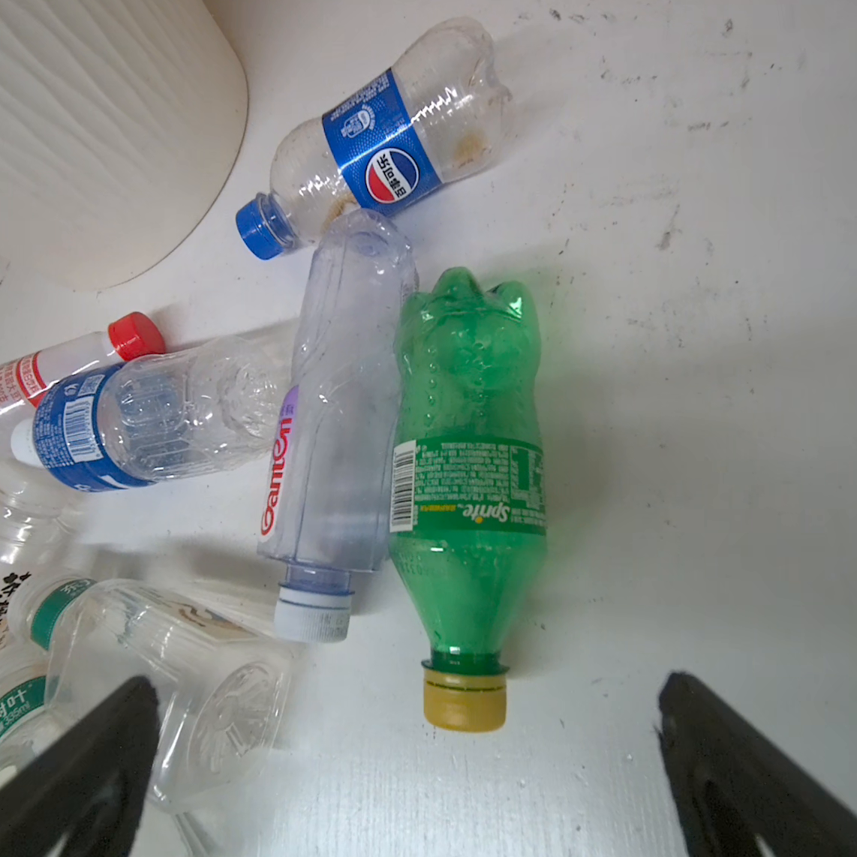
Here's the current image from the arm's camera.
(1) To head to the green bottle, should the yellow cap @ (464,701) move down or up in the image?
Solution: up
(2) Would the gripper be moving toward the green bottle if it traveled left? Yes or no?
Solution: no
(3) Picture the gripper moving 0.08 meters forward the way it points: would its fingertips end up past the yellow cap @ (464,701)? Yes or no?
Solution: yes
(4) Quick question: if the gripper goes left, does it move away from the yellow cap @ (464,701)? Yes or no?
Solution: yes
